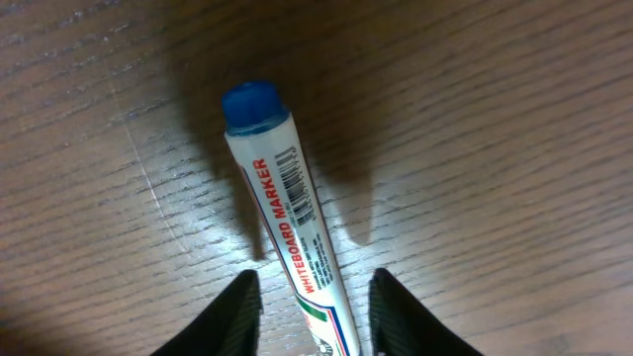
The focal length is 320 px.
### Camera-to-spot at pixel (280, 184) range?
Options: 13.6 centimetres | 26.1 centimetres | 3.7 centimetres | 7.0 centimetres
7.0 centimetres

### Camera-to-spot at pixel (427, 321) range?
Options: 6.2 centimetres | 8.9 centimetres | 4.4 centimetres
6.2 centimetres

### Camera-to-spot at pixel (223, 312) range?
Options: 6.7 centimetres | 14.3 centimetres
6.7 centimetres

### Camera-to-spot at pixel (484, 257) range?
Options: 10.7 centimetres | 15.2 centimetres | 21.5 centimetres | 7.6 centimetres
10.7 centimetres

### Camera-to-spot at pixel (466, 243) range?
Options: 38.2 centimetres | 10.4 centimetres | 19.9 centimetres
10.4 centimetres

